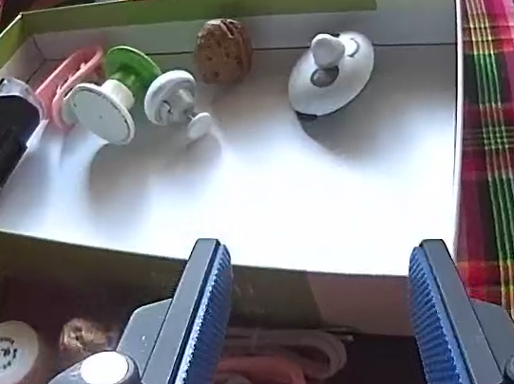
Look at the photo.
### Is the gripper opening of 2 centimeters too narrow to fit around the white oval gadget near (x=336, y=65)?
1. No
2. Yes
2.

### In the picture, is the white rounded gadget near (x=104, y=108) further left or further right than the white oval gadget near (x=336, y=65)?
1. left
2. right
1.

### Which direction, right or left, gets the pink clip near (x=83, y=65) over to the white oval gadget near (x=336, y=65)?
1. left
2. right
2.

